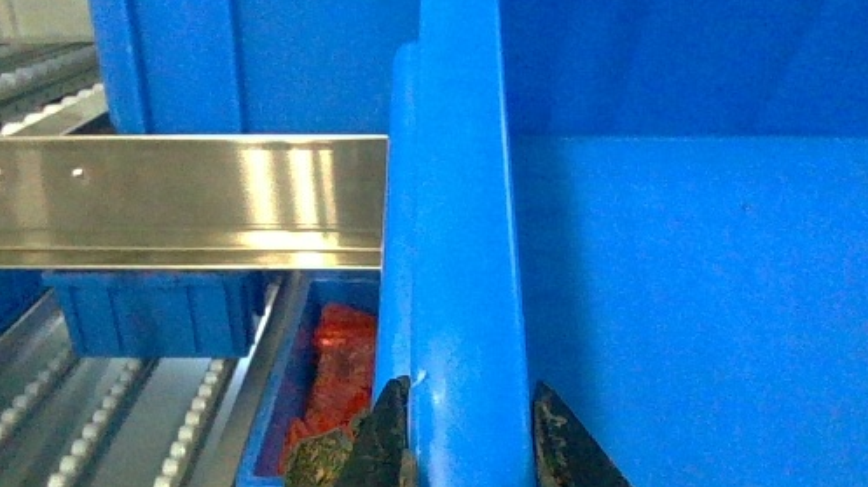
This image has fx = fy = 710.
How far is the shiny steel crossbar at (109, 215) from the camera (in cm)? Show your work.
Actual span ≈ 9.3 cm
Opposite edges: (109, 135), (109, 269)
Apparent span = 269 - 135 = 134 px
Distance = focal length · actual span / apparent span = 710 · 9.3 / 134 = 49.3 cm
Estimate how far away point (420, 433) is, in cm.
8.5
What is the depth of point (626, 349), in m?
0.259
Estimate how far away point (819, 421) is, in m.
0.244
